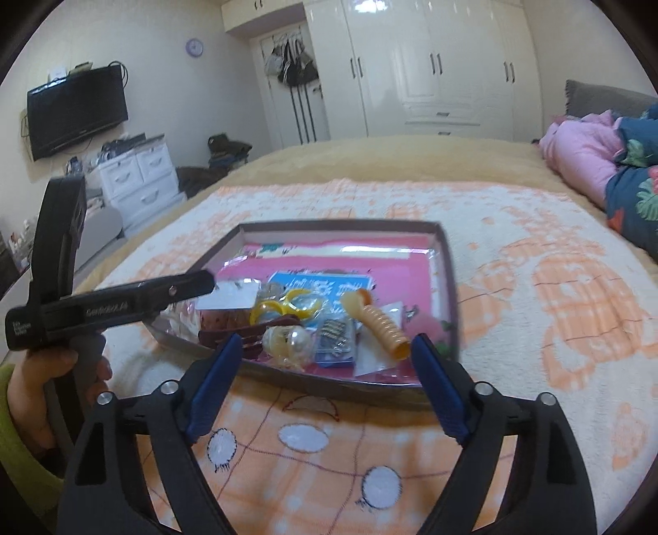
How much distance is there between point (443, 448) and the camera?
12.1cm

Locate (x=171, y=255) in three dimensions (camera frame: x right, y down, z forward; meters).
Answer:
(-0.299, -0.029, 0.422)

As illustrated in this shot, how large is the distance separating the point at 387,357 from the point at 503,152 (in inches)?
46.68

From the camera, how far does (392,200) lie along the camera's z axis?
17.34 inches

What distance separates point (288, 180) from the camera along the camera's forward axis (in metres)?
0.715

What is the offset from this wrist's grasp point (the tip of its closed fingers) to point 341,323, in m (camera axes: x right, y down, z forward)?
(0.012, 0.007, 0.077)

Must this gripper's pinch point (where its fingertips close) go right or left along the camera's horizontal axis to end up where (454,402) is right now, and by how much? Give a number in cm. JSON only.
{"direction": "right", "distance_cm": 4.1}

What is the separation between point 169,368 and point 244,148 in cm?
238.2

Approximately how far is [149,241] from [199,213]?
161mm

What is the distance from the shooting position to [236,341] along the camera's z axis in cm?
10.6

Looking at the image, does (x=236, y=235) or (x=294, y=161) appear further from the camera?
(x=294, y=161)

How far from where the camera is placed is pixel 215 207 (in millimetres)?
622

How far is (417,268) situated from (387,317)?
12.6cm

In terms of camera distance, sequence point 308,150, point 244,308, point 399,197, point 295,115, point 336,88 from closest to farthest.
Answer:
point 244,308, point 399,197, point 308,150, point 336,88, point 295,115

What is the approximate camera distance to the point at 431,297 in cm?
24.4

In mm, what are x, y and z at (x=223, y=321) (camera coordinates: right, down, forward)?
(-103, 51, 234)

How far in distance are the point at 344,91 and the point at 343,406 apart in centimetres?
272.9

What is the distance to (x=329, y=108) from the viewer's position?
2.244 metres

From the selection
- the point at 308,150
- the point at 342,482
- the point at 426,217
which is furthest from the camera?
the point at 308,150

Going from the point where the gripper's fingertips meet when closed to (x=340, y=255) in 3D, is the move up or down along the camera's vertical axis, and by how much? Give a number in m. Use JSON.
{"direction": "up", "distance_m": 0.056}

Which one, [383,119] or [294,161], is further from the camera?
[383,119]

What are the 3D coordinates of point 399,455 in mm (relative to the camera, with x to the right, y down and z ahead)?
(47, 120, 127)

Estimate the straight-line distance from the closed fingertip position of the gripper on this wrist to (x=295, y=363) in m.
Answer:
0.061

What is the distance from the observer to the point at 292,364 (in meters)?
0.175

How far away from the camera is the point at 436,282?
10.20 inches

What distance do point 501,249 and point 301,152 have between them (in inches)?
46.99

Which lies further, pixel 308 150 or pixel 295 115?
pixel 295 115
